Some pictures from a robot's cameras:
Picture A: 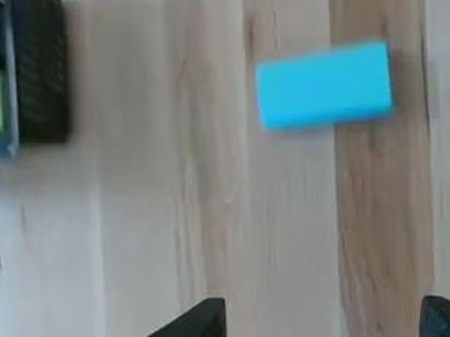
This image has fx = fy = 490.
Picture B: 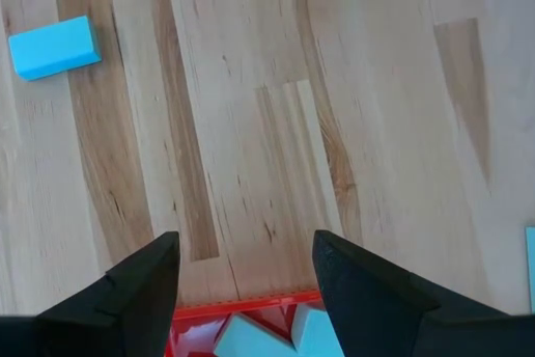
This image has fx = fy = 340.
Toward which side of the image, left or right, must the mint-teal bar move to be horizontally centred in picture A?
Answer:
left
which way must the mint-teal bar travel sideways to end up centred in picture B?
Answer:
right
